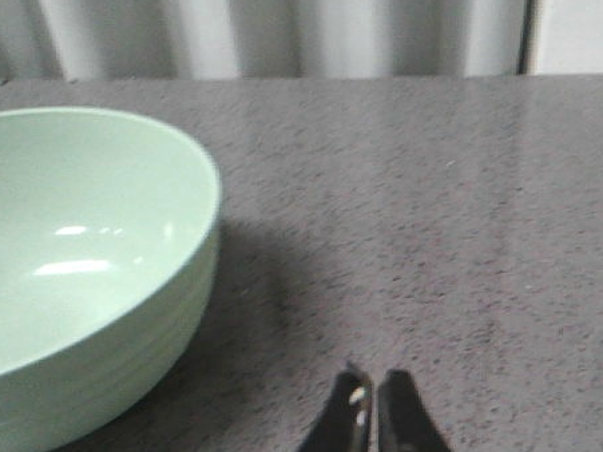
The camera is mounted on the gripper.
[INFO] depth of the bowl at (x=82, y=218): 374 millimeters.
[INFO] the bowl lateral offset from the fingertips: Left by 164 millimeters.
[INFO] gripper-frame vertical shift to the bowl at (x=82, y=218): Down by 50 millimeters.
